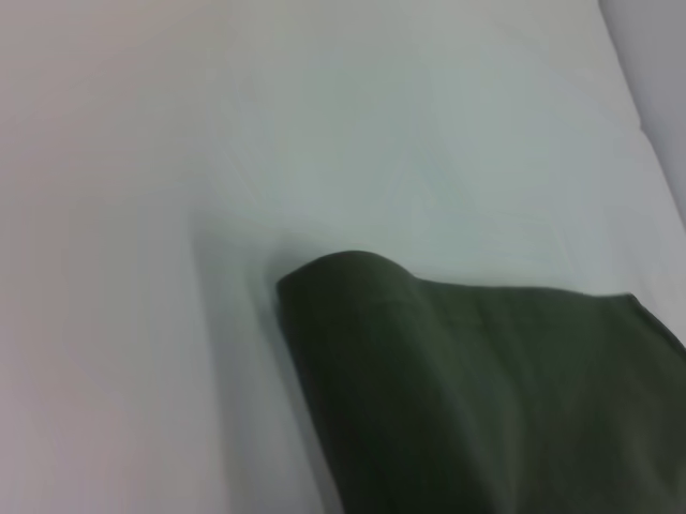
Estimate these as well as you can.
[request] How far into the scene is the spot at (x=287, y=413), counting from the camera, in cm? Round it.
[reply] I'd say 19 cm.
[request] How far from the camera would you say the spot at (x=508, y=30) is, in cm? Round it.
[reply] That's 48 cm.
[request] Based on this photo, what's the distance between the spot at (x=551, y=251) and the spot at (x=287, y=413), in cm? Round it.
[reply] Just about 26 cm.
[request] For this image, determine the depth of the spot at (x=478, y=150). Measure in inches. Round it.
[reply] The depth is 14 in.
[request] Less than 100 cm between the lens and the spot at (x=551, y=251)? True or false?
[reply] true
